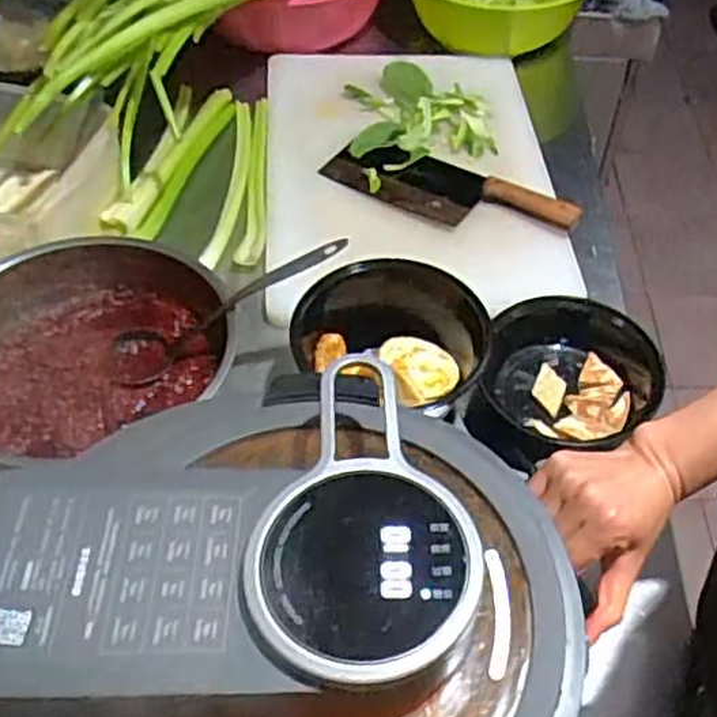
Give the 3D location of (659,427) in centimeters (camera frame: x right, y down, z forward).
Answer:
(21.0, 4.9, 53.2)

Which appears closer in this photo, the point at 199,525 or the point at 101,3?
the point at 199,525

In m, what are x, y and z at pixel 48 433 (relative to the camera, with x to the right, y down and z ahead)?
(-0.258, 0.064, 0.703)

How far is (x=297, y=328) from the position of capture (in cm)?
73.8

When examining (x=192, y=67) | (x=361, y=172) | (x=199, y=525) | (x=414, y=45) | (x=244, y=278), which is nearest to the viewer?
(x=199, y=525)

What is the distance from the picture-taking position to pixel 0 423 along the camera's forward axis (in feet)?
2.307

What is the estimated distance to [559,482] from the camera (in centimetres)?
51.3

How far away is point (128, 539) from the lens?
0.413 m

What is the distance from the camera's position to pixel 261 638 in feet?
1.239

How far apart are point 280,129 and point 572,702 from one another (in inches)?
30.66

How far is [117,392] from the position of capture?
723 millimetres

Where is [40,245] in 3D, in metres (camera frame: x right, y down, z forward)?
(-0.286, -0.101, 0.767)

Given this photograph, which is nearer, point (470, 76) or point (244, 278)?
point (244, 278)

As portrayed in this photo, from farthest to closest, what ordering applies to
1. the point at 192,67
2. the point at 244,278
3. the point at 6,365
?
1. the point at 192,67
2. the point at 244,278
3. the point at 6,365

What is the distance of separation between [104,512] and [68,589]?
0.041 m

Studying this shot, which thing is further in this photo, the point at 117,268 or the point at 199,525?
the point at 117,268

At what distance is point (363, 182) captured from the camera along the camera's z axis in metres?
0.955

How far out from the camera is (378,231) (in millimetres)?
894

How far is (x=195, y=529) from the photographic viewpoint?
0.417 m

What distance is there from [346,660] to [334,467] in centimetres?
10.3

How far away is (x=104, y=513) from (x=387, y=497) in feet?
0.471

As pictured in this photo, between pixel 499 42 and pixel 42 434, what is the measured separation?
2.656 ft

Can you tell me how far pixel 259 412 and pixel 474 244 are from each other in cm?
43.9
